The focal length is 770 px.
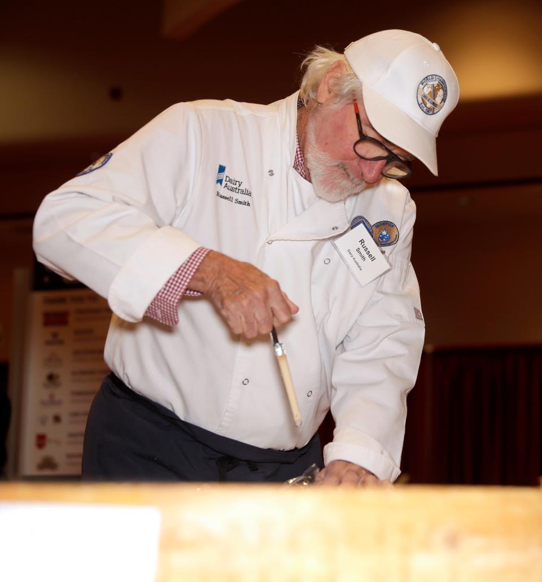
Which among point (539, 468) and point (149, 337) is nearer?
point (149, 337)

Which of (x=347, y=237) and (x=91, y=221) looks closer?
(x=91, y=221)

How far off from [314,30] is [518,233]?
3.54 metres

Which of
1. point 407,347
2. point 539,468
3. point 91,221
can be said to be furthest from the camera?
point 539,468

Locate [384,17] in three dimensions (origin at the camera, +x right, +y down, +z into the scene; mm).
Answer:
(646, -1551, 4398)

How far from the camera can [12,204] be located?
691 cm

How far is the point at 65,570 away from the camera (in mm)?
512

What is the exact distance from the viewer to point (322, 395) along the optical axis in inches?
64.2

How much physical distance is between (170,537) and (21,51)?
5096mm

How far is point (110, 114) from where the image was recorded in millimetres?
5602

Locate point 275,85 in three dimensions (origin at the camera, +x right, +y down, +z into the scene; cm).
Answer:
(3, -135, 510)

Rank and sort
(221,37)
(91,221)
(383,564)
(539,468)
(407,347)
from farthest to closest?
(539,468) > (221,37) > (407,347) > (91,221) > (383,564)

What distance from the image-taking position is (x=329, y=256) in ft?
5.40

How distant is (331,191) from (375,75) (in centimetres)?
25

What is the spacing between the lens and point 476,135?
5.60 m

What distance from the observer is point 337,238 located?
165 cm

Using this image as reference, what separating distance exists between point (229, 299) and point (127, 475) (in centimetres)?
46

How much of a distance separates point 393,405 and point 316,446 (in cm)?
23

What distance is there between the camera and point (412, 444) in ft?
22.5

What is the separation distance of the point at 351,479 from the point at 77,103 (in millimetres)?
4759

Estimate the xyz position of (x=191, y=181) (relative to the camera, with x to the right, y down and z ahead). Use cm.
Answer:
(-15, -21, 150)

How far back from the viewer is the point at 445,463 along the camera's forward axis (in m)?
6.80

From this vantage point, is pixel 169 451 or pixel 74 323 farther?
pixel 74 323
